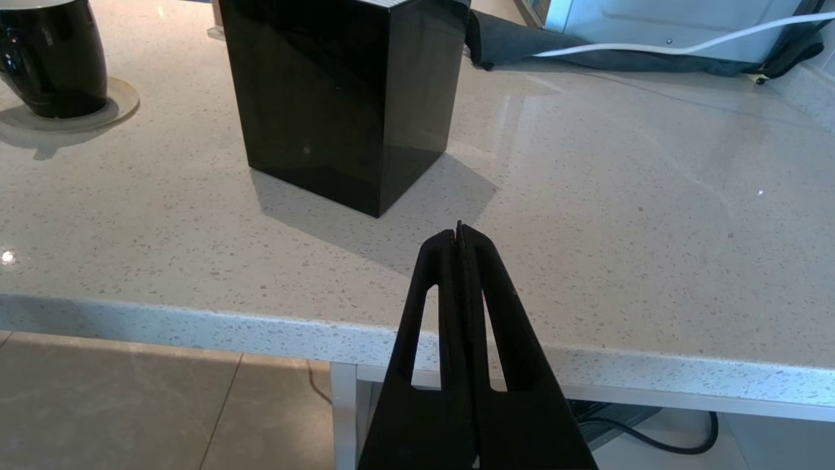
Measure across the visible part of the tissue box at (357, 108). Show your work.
Physical span ≈ 17.0 cm
Opposite edges: (238, 108), (452, 108)
Apparent span = 452 − 238 = 214 px
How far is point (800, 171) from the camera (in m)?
0.483
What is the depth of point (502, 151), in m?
0.452
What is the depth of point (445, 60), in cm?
34.9
